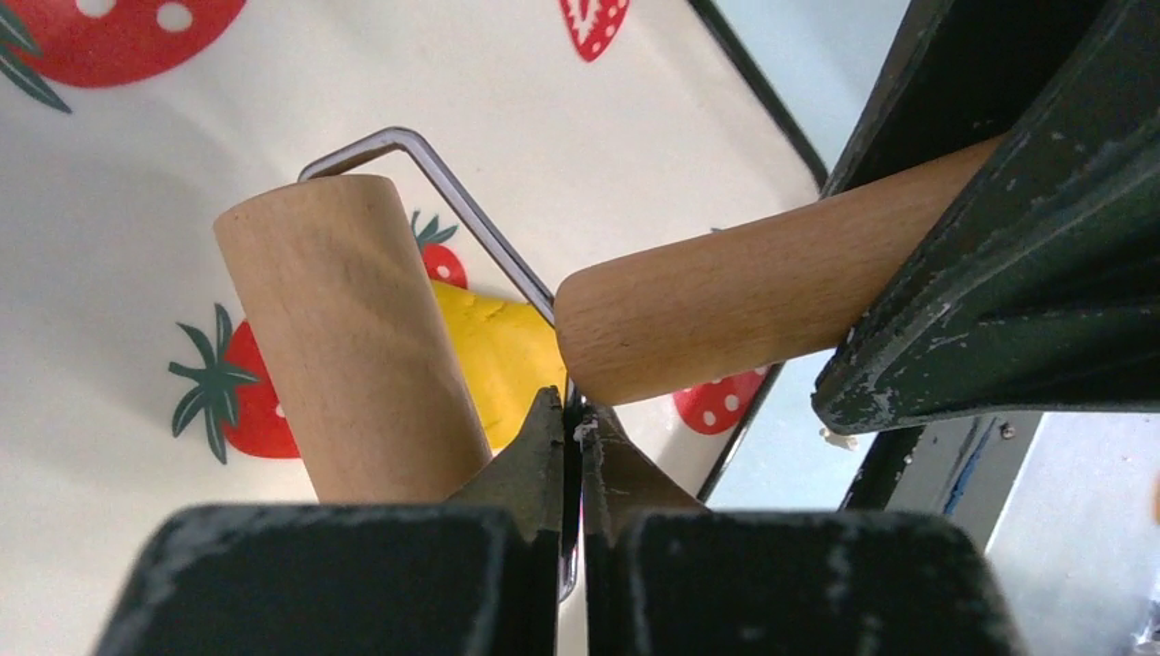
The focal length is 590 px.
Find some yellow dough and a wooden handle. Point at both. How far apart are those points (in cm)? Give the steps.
Yellow dough: at (501, 334), depth: about 19.5 cm
Wooden handle: at (316, 242), depth: about 10.9 cm
Difference in the image plane: about 2.9 cm
Depth difference = 19.5 - 10.9 = 8.6 cm
Total distance = sqrt(difference in the image plane^2 + depth difference^2) = sqrt(2.9^2 + 8.6^2) = 9.1 cm
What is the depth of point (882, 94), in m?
0.10
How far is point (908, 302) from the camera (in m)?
0.08
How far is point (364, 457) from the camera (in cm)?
11.4
